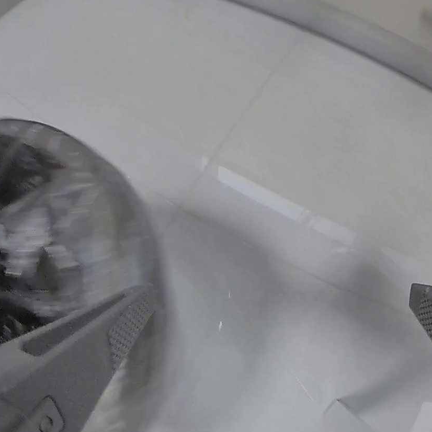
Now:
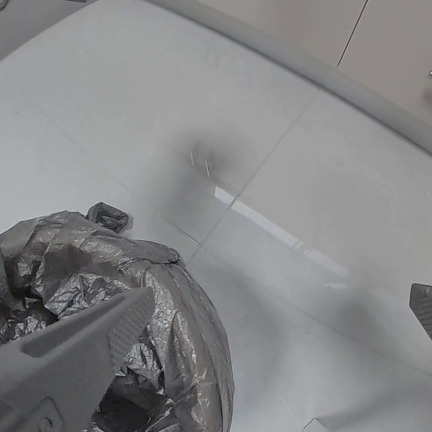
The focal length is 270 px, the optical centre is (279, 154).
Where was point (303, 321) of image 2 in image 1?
[312, 286]
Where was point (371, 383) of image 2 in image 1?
[399, 351]
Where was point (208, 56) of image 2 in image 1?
[178, 11]
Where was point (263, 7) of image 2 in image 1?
out of view
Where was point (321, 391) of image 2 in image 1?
[343, 368]
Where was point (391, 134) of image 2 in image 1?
[388, 72]
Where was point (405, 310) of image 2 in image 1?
[428, 262]
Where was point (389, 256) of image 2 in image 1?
[403, 202]
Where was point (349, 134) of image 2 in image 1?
[341, 74]
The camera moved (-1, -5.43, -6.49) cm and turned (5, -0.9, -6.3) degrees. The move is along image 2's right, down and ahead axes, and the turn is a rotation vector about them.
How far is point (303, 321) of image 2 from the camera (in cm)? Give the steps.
Match in image 1: (312, 286)
Lens distortion: too large to triangulate
Estimated depth ~ 38.3 cm
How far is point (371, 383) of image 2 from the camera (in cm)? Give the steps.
Match in image 1: (399, 351)
Lens distortion: too large to triangulate
Estimated depth ~ 34.1 cm
